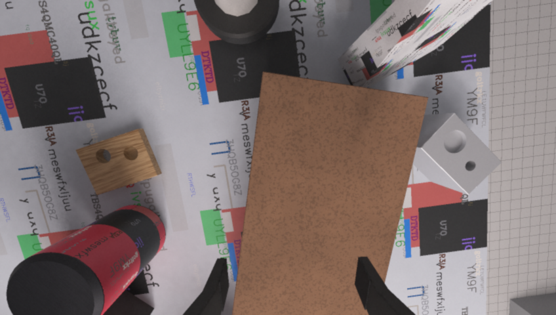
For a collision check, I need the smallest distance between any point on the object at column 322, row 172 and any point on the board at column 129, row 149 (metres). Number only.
0.11
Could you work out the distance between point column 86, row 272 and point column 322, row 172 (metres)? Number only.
0.21
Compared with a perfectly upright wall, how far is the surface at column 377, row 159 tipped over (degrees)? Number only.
90
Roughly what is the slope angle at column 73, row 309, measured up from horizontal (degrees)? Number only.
0
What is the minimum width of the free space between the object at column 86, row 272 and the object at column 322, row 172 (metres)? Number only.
0.10
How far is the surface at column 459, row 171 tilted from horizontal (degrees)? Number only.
0
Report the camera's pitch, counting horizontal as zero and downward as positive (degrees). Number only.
81
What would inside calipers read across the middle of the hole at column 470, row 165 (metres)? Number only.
0.01
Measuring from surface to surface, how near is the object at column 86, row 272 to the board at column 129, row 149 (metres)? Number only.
0.02
